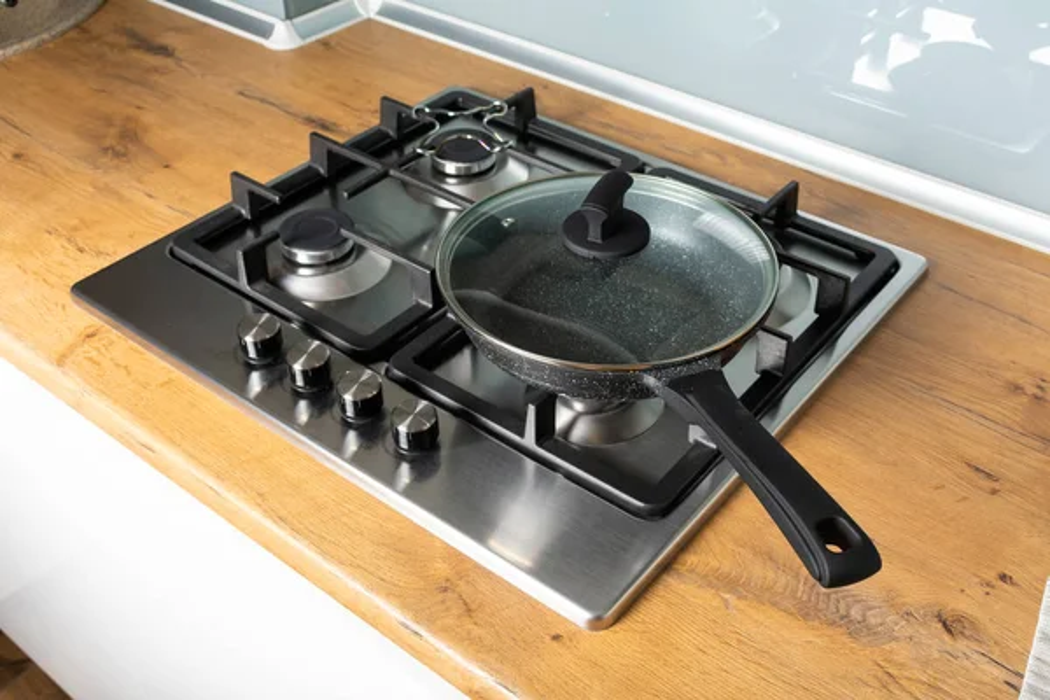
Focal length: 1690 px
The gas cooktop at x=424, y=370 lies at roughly 1.35 meters from the camera.
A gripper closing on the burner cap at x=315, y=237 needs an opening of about 0.06 meters.
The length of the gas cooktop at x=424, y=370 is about 0.59 meters.
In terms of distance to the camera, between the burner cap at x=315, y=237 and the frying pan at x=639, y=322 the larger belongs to the burner cap.
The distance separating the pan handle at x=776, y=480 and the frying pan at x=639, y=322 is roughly 0.21 meters.
